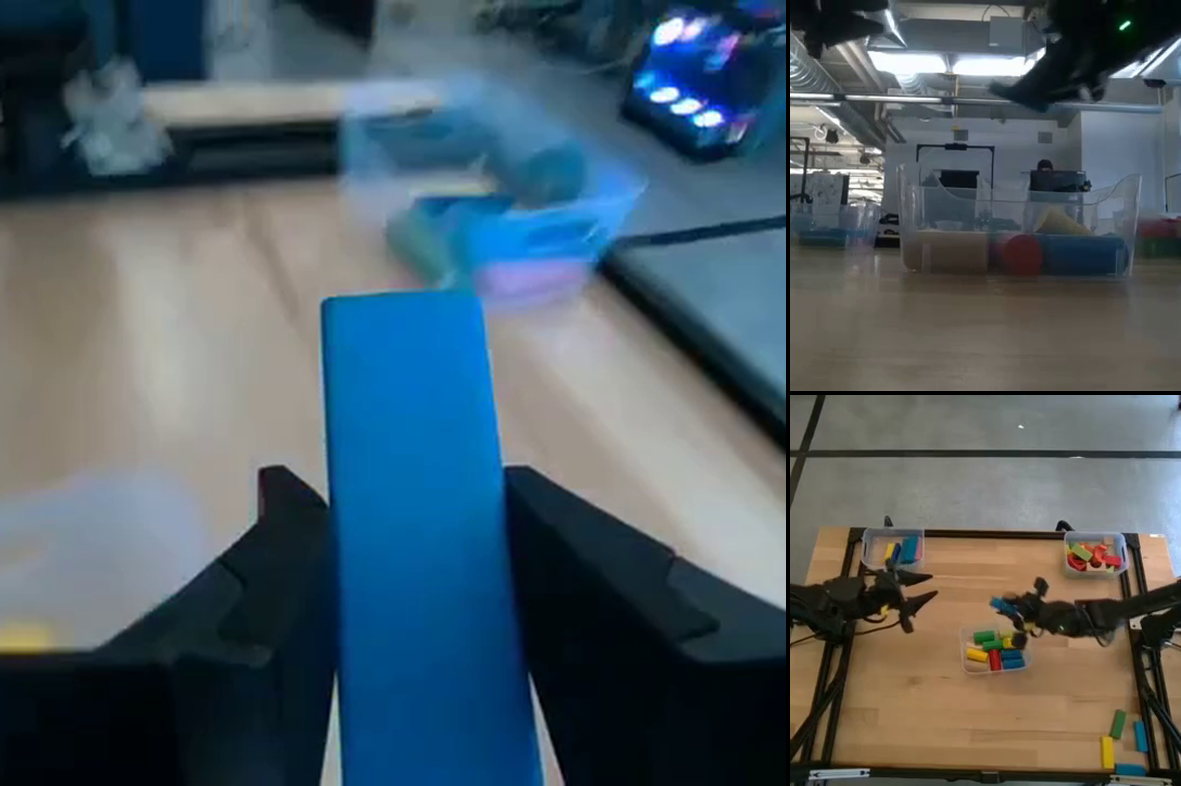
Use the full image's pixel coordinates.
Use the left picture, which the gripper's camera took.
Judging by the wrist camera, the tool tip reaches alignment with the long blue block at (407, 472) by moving up.
